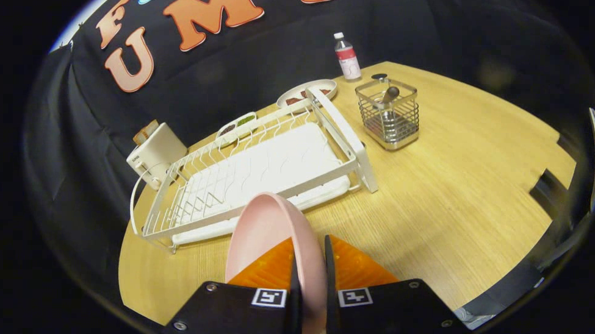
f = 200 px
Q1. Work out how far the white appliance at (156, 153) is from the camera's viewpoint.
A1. about 48.7 centimeters

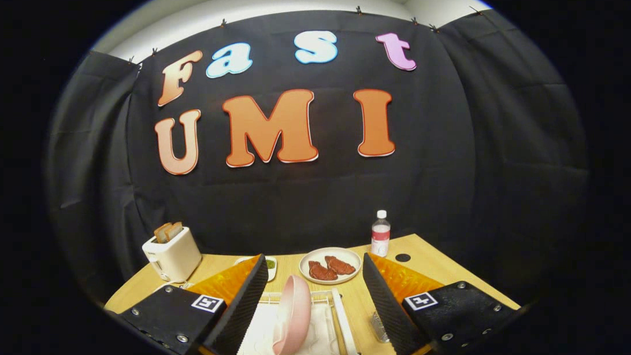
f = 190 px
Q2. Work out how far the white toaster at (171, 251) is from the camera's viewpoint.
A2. about 39.8 centimeters

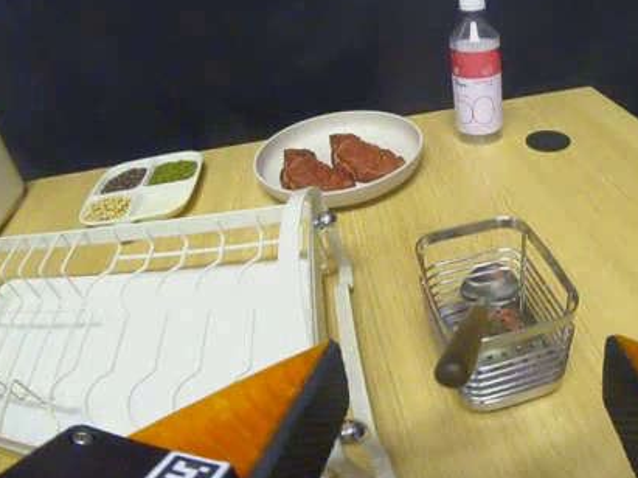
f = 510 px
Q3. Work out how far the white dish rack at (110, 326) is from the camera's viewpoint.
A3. about 43.3 centimeters

